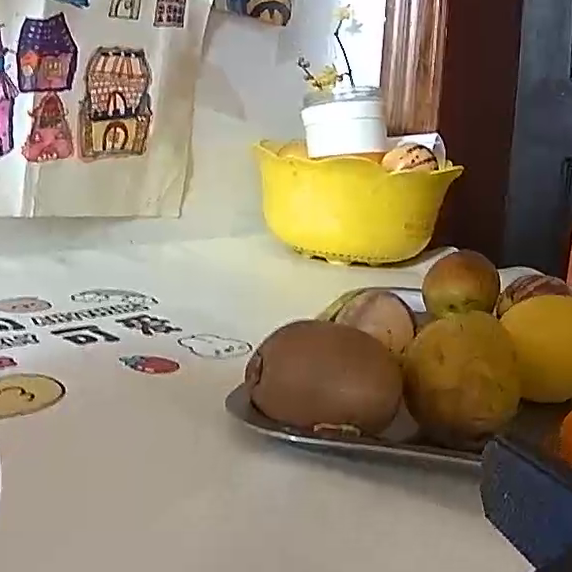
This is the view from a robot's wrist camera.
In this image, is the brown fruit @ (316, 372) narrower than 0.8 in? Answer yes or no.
No.
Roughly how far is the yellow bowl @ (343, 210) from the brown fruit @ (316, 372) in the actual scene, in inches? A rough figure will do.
Approximately 15 in.
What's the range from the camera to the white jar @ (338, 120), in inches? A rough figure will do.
Its depth is about 27 in.
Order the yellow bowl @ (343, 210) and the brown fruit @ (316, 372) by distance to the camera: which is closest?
Closer: the brown fruit
